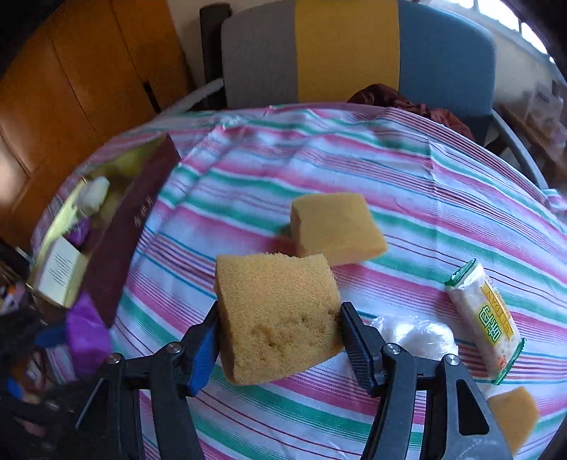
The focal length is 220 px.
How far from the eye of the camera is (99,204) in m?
0.294

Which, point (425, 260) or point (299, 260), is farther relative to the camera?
point (425, 260)

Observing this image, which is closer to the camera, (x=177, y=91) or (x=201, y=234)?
(x=201, y=234)

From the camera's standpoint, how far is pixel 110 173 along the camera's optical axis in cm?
31.5

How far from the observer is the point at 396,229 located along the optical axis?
0.185 metres

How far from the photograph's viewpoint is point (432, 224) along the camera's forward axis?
0.180 metres

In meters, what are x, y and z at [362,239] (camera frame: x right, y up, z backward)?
(0.058, 0.006, -0.150)

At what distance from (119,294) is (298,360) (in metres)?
0.195

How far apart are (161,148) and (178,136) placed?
172 mm

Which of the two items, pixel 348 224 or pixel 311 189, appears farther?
pixel 311 189

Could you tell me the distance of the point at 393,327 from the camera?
11.8 cm

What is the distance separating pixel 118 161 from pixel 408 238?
0.462 m

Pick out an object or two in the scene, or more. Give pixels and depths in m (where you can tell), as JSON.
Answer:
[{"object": "green-edged wafer packet", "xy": [486, 315]}, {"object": "box", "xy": [121, 226], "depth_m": 0.182}, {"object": "yellow sponge", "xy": [276, 315], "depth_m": 0.095}, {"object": "purple packet", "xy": [87, 329]}]

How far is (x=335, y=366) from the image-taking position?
0.132m

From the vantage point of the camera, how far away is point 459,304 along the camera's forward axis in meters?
0.125

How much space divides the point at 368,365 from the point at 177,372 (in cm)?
7.0

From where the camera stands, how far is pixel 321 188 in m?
0.222

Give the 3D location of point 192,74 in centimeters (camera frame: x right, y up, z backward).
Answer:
(-59.4, 116.0, -101.5)
